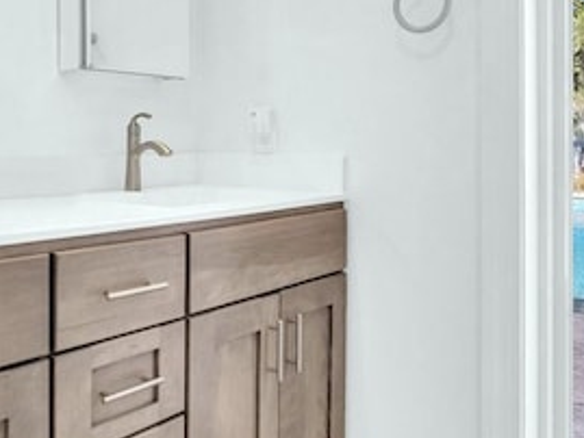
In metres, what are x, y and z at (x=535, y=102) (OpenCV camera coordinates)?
(0.57, -0.28, 1.74)

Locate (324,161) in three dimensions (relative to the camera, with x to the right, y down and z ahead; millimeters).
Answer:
(84, -166, 1979)

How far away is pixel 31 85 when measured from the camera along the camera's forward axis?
68.7 inches

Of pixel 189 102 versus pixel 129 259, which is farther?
pixel 189 102

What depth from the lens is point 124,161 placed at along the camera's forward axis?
6.63ft

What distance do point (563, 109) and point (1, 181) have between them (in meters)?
1.40

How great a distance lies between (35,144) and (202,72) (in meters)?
0.67

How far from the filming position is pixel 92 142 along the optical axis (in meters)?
1.93

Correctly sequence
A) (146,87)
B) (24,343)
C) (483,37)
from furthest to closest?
(146,87) → (483,37) → (24,343)

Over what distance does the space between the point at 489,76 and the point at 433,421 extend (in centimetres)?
88

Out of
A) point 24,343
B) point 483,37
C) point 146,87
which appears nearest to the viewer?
point 24,343

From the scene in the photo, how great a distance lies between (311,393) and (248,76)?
943 millimetres

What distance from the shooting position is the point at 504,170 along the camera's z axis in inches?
67.3

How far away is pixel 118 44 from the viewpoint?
6.28 feet

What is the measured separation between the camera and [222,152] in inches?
87.2

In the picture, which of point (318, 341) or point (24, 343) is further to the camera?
point (318, 341)

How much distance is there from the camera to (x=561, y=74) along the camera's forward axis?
5.82ft

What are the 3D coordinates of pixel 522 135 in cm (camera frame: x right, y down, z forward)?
(52, -20, 169)

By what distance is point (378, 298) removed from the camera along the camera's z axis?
1952mm

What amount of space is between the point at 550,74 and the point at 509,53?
133 millimetres

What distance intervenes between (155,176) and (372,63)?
0.74 metres

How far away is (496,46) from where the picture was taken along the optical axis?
1692 millimetres

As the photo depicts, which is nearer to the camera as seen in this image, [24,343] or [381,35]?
[24,343]
